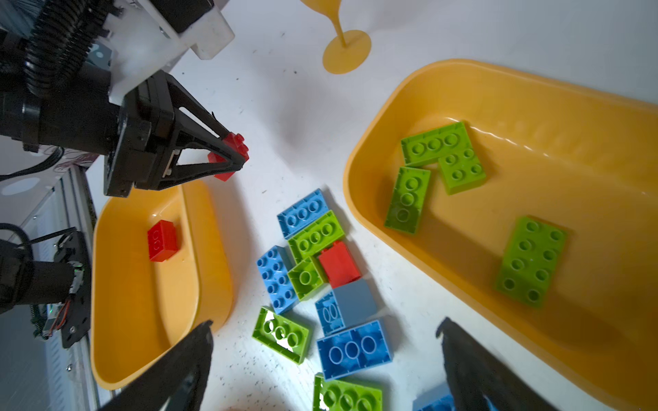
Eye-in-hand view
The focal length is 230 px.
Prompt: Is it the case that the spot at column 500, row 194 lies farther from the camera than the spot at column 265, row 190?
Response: nope

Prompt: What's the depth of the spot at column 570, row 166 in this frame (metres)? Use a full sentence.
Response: From where the picture was taken, the spot at column 570, row 166 is about 0.202 m away.

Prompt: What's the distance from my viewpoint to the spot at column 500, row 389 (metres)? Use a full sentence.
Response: The estimated depth of the spot at column 500, row 389 from the camera is 0.063 m.

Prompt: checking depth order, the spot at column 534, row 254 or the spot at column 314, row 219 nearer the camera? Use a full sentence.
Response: Depth-wise, of the spot at column 534, row 254 and the spot at column 314, row 219, the nearer is the spot at column 534, row 254.

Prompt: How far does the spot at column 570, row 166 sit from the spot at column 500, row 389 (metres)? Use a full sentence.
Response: The distance of the spot at column 500, row 389 from the spot at column 570, row 166 is about 0.229 m.

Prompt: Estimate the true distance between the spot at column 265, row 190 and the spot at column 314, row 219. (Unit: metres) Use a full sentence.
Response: The real-world distance between the spot at column 265, row 190 and the spot at column 314, row 219 is approximately 0.095 m.

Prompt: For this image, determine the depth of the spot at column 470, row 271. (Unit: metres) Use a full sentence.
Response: Seen from the camera, the spot at column 470, row 271 lies at a depth of 0.208 m.

